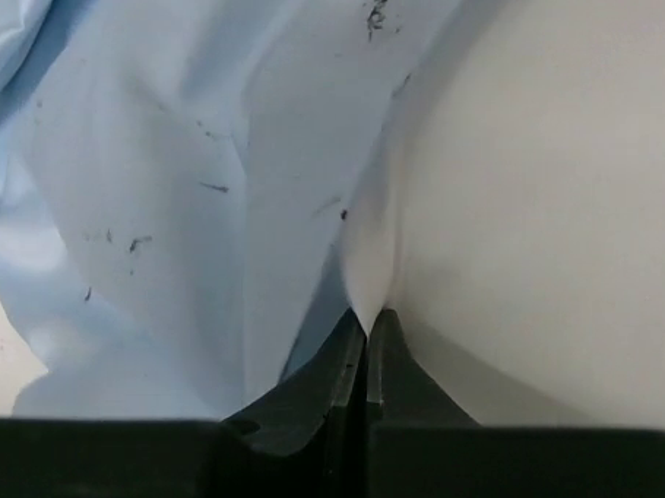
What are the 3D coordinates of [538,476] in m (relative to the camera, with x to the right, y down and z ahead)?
(0.011, 0.013, 0.031)

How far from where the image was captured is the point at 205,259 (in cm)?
17.9

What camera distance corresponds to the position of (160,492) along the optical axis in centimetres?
3.2

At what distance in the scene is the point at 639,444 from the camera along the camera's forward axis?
3.2cm

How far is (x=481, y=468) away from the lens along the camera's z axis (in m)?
0.03

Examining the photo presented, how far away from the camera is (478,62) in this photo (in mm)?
154

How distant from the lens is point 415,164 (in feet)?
0.49

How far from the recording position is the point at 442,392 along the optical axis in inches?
3.53

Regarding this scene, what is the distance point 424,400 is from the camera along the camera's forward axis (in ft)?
0.28

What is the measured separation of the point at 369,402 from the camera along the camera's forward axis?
0.09 meters

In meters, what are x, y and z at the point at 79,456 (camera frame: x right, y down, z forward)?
(-0.014, 0.012, 0.034)

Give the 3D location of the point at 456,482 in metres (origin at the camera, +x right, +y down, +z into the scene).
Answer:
(0.007, 0.013, 0.031)
